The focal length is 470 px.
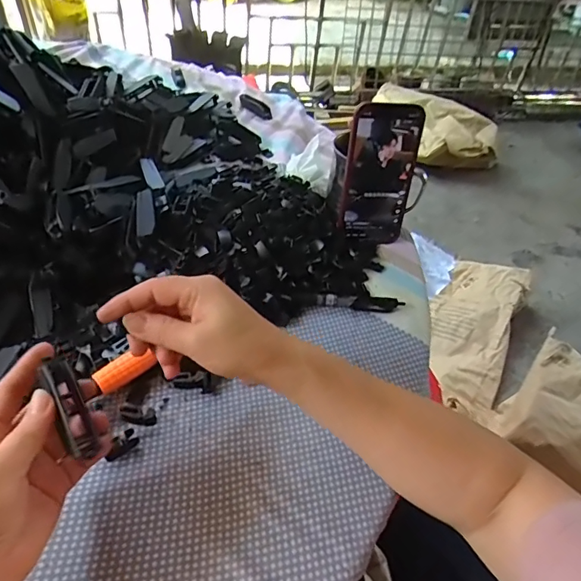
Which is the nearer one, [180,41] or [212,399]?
[212,399]

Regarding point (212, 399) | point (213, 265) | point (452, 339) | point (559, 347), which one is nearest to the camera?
point (212, 399)

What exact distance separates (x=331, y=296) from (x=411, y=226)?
1863mm

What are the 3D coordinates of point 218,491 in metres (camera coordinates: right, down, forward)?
(-0.053, 0.148, 0.348)

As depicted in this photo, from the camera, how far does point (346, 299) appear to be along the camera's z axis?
0.490 metres

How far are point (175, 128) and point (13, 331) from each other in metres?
0.363

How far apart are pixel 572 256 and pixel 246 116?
5.840 feet

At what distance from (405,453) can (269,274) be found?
8.67 inches

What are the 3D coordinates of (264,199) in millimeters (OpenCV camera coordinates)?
(-30, -104, 537)

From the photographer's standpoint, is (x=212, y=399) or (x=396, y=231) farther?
(x=396, y=231)

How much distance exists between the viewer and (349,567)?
323 millimetres

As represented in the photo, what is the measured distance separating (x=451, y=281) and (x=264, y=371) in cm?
152.6

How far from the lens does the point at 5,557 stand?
0.250 metres

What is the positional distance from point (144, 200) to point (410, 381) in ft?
1.067

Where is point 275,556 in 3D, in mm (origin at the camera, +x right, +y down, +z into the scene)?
(-10, 181, 322)

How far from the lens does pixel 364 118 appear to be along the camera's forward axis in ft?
1.625

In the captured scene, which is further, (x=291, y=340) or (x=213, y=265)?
(x=213, y=265)

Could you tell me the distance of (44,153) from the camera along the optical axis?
0.522 meters

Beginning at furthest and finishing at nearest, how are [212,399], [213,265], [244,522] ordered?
[213,265] → [212,399] → [244,522]

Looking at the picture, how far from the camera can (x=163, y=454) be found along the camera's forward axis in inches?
14.28

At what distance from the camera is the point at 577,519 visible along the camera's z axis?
29.0 cm

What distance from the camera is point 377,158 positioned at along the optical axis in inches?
20.61

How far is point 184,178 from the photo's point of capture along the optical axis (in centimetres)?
60.5
